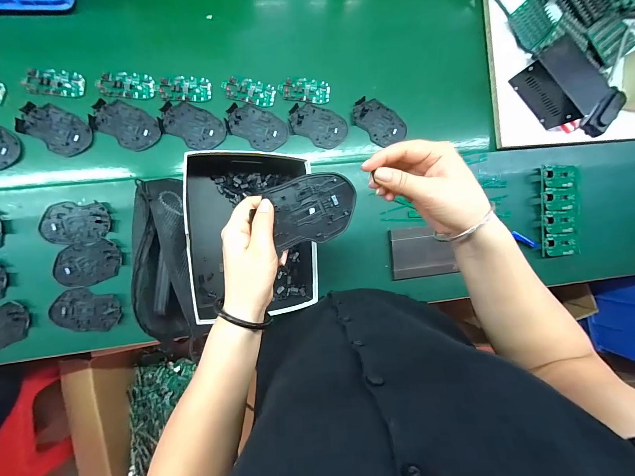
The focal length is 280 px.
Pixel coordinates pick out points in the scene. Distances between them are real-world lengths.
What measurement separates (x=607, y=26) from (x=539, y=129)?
0.719ft

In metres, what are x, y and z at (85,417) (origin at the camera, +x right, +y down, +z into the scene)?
(-0.678, 0.527, 0.824)

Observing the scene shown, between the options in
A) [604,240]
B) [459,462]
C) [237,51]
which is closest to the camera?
[459,462]

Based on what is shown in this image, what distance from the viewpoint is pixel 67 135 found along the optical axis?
1.634 ft

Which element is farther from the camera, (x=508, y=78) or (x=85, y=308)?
(x=508, y=78)

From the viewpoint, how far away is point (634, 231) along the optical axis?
856 millimetres

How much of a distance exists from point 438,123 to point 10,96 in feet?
2.69

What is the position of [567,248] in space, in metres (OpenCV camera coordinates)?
(0.529, 0.022, 0.596)

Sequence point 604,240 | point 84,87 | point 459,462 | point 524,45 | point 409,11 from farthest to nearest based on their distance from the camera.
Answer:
1. point 604,240
2. point 409,11
3. point 524,45
4. point 84,87
5. point 459,462

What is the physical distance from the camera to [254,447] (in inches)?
7.66

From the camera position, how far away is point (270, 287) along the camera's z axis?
0.931 feet

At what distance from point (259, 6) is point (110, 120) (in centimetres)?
42.3

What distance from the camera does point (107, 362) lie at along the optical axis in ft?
2.78

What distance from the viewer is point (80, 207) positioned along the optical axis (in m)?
0.50

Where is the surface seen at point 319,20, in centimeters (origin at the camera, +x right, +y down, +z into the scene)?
(0.5, -52.0, 67.2)

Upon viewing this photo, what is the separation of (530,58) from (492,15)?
11.5 centimetres

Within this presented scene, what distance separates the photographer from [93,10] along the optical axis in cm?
53.3

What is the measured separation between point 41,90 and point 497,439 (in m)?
0.77

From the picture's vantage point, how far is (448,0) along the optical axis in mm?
595

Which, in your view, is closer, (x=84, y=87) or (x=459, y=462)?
(x=459, y=462)

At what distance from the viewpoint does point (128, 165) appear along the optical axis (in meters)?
0.51

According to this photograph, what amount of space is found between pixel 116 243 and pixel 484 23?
0.84 meters

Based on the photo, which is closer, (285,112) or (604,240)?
(285,112)
